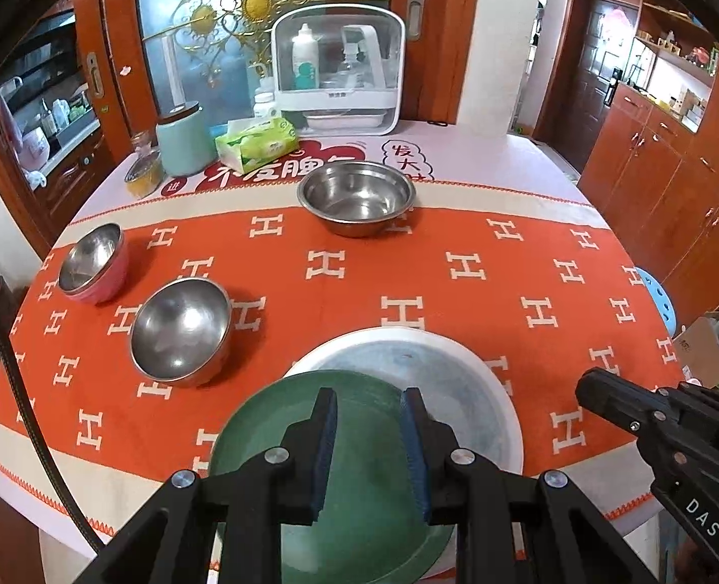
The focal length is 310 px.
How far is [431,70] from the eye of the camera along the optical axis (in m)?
0.595

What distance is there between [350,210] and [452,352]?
0.252 meters

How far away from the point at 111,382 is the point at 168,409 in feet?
0.317

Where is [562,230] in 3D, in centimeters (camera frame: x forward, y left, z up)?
(44.3, -34.4, 11.3)

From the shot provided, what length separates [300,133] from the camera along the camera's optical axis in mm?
595

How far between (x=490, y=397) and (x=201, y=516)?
10.06 inches

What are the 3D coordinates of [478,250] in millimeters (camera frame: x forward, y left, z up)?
(394, -158, 57)

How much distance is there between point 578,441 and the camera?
0.763 ft

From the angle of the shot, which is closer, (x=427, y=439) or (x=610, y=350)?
(x=427, y=439)

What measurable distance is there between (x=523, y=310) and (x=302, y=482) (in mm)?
340

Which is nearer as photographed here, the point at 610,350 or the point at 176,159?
the point at 610,350

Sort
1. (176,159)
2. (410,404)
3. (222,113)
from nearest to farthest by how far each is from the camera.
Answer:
(410,404) < (176,159) < (222,113)

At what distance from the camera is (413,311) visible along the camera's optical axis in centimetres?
33.0

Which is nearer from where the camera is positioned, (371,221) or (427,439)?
(427,439)

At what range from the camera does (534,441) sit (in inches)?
9.37

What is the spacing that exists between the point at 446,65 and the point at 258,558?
839mm

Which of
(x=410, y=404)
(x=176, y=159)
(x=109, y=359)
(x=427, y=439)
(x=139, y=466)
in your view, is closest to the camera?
(x=427, y=439)

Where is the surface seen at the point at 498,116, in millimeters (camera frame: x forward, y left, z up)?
(683, -370, 486)

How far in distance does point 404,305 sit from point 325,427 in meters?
0.250

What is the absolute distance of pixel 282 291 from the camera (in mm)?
341

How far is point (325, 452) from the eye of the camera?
3.42 inches

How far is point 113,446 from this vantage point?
0.216 meters

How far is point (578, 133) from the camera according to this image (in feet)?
7.045
